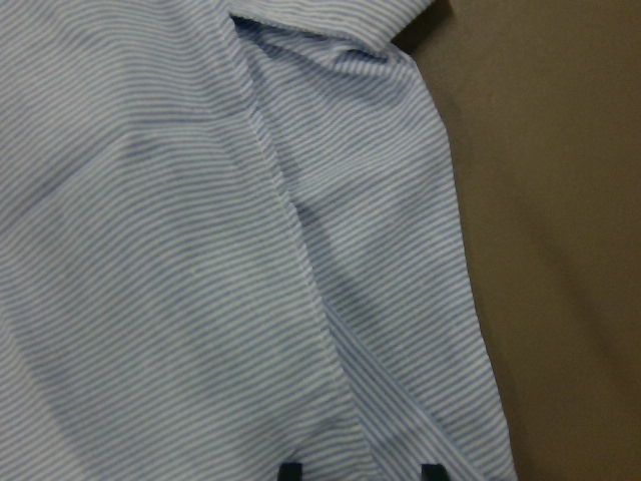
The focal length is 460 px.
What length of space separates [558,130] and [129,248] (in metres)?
0.159

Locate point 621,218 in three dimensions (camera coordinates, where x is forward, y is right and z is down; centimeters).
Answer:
(16.7, 10.8, -0.7)

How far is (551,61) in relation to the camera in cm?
17.8

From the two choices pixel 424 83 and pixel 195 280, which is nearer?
pixel 195 280

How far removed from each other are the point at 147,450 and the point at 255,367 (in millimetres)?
44

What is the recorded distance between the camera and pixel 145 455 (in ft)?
0.483

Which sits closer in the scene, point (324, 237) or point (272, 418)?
point (272, 418)

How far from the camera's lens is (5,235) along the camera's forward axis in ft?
0.546

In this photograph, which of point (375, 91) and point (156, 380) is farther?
point (375, 91)

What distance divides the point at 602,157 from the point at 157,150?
15.9 centimetres

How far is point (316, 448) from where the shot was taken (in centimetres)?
14.7

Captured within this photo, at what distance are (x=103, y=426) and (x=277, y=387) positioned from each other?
60 mm

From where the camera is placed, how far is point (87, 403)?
0.504 ft

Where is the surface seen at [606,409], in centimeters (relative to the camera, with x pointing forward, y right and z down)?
(15.7, 9.7, 5.8)

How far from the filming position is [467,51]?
181mm

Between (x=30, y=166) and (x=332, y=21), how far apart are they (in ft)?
0.388

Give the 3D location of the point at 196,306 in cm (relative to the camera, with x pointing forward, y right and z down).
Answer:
(14.7, -4.0, 2.1)

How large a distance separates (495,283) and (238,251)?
0.300 ft

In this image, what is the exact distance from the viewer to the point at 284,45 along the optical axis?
0.181 metres

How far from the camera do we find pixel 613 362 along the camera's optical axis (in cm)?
15.9

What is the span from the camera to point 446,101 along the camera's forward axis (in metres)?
0.179
